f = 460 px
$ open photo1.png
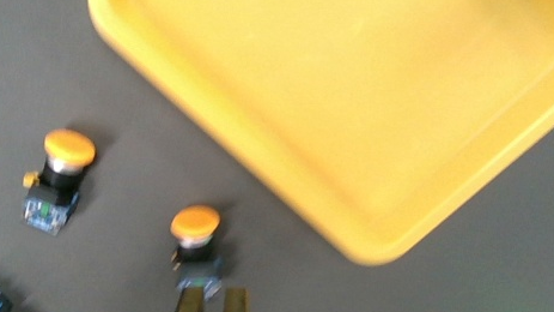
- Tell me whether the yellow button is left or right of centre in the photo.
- Left.
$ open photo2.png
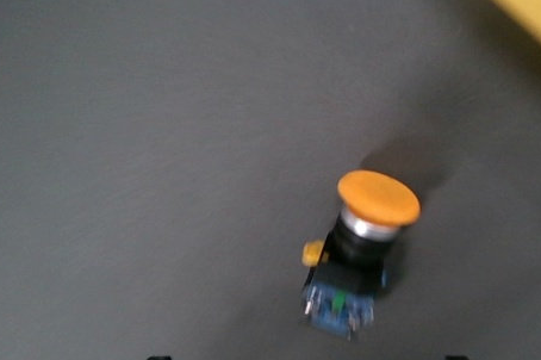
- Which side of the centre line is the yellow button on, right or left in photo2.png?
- Right.
